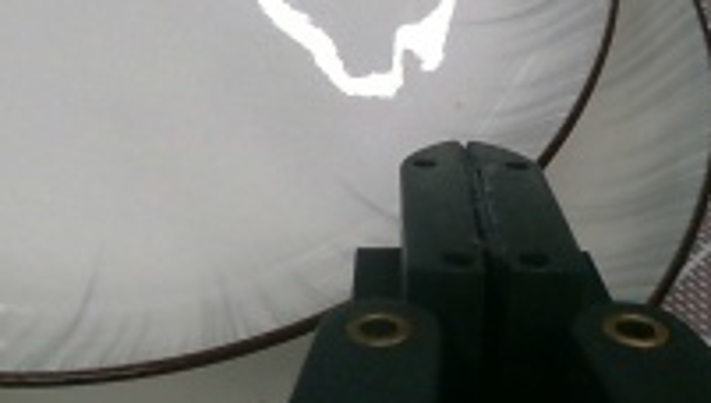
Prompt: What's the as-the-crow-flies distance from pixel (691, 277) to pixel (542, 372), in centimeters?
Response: Somewhere around 8.9 cm.

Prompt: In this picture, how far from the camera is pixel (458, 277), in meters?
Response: Maybe 0.079 m.

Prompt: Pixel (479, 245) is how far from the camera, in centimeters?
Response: Roughly 8.5 cm from the viewpoint.

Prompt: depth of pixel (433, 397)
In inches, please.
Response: The depth is 2.5 in.

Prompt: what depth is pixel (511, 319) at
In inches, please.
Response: The depth is 3.1 in.

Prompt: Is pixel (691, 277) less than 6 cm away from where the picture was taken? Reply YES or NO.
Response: NO

